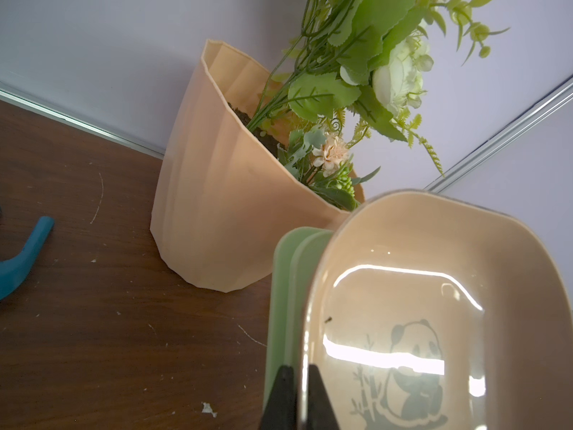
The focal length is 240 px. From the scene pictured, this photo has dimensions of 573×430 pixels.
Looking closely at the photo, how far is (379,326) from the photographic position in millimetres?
132

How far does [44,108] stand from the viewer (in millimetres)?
300

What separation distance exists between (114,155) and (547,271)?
15.92 inches

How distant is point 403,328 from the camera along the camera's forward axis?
0.135 m

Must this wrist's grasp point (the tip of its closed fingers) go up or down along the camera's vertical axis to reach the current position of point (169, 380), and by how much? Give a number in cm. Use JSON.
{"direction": "down", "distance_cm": 7.8}

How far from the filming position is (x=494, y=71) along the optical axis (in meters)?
0.472

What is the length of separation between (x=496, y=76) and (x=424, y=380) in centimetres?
59.1

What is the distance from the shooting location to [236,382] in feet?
0.786

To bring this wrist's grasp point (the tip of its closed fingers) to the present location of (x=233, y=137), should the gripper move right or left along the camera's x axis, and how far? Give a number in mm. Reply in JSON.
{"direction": "left", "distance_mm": 37}

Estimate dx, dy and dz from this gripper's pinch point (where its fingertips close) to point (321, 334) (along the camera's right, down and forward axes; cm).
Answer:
(1.5, 0.0, 2.9)

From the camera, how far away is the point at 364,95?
206 millimetres

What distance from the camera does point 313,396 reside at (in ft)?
0.231

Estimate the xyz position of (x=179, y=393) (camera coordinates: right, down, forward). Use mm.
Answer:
(-93, 145, 203)

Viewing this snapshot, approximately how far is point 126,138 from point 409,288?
39.0cm

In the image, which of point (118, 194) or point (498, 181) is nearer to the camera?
point (118, 194)

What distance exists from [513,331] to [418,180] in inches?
24.63

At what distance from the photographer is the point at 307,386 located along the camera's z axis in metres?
0.073

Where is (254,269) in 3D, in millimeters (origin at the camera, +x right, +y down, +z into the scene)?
(-32, 53, 245)

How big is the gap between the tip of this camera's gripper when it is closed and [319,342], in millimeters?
29

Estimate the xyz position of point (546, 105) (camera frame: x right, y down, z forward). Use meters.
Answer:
(0.589, -0.232, 0.545)

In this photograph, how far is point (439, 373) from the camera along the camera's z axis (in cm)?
13.7

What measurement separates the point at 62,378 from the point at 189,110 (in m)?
0.198

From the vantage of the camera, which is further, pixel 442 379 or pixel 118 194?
pixel 118 194

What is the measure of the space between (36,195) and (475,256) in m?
0.355

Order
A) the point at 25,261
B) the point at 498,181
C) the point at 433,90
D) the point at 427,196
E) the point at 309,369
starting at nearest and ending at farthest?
the point at 309,369 < the point at 427,196 < the point at 25,261 < the point at 433,90 < the point at 498,181

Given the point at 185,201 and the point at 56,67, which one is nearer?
the point at 185,201

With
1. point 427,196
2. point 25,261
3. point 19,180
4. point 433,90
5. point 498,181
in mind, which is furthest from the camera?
point 498,181
